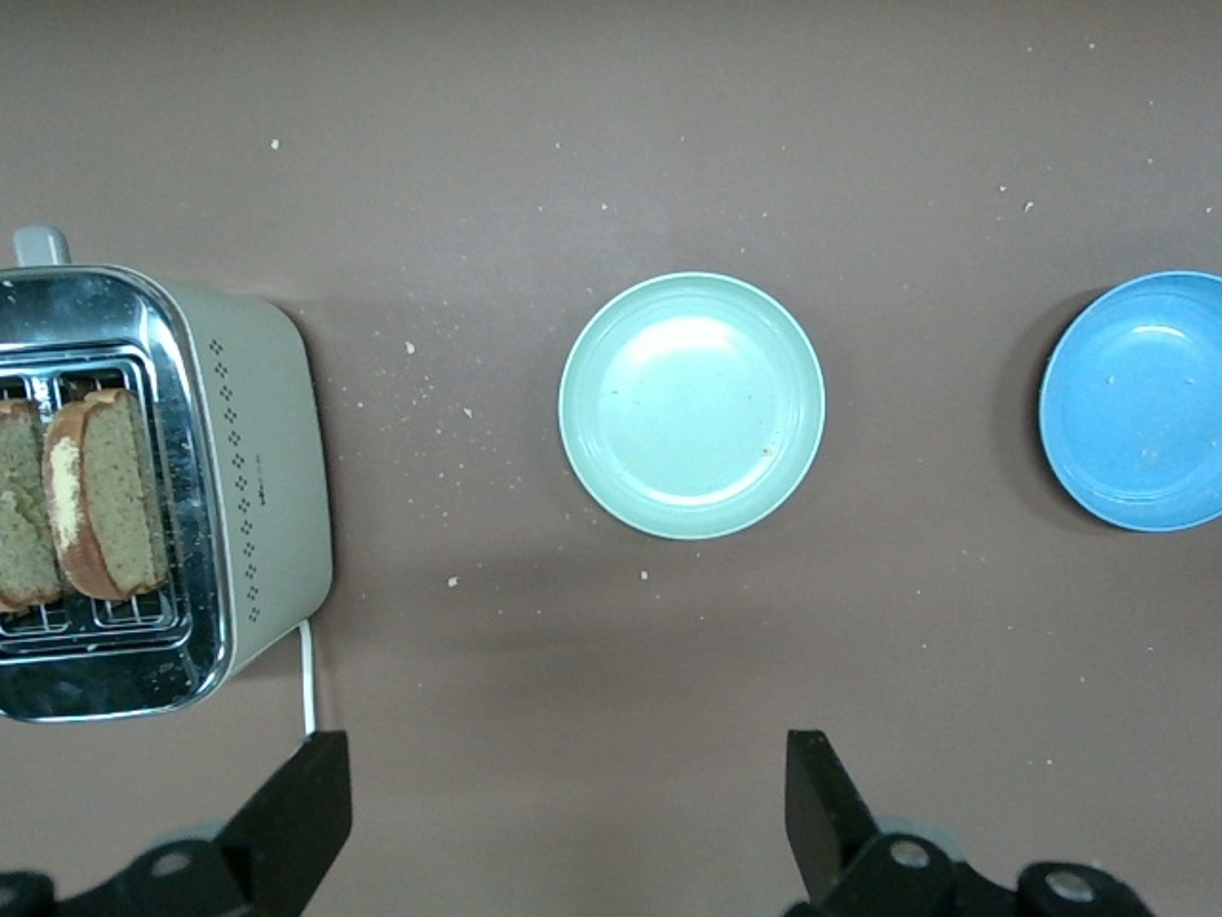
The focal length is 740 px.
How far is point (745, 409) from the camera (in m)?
0.57
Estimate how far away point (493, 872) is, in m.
0.62
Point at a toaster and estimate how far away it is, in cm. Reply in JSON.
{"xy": [268, 478], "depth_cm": 46.4}
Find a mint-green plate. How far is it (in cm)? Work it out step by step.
Location: (690, 404)
Edges: (558, 406), (825, 406)
Size in pixels = 825 − 558 = 267 px
Real size ≈ 20.1 cm
Distance from the camera = focal length × real size / size in pixels = 740 × 20.1 / 267 = 55.7 cm
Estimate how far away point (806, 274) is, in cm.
56.6
